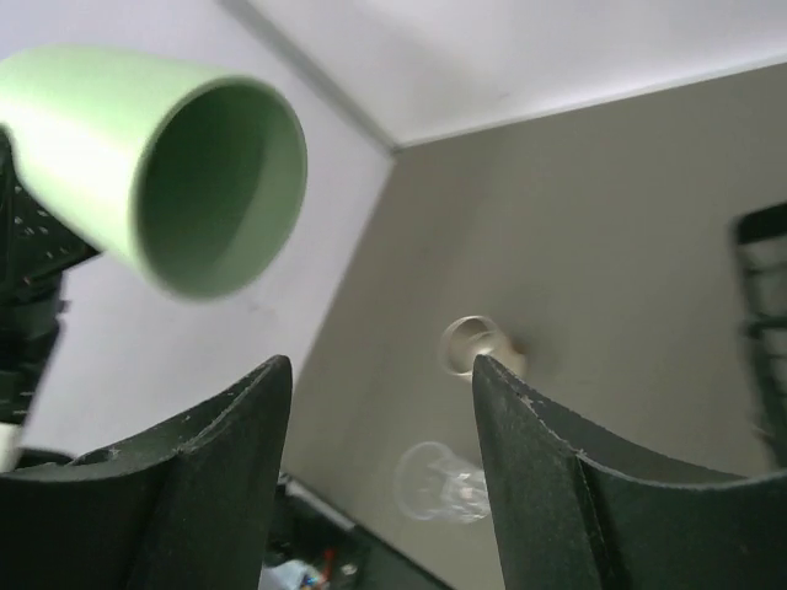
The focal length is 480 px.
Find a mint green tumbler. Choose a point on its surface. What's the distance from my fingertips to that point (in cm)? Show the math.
Where the fingertips would meet: at (381, 364), depth ≈ 14.9 cm
Mint green tumbler: at (170, 160), depth ≈ 19.3 cm
Ahead = object depth - fingertip depth = 19.3 - 14.9 = 4.4 cm
Right of the fingertips ≈ -8.6 cm
Down from the fingertips ≈ -7.6 cm
Total distance = sqrt(ahead^2 + right^2 + down^2) = sqrt(4.4^2 + (-8.6)^2 + (-7.6)^2) = 12.3 cm
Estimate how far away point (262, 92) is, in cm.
15.8
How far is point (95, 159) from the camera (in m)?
0.136
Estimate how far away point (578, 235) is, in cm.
65.1
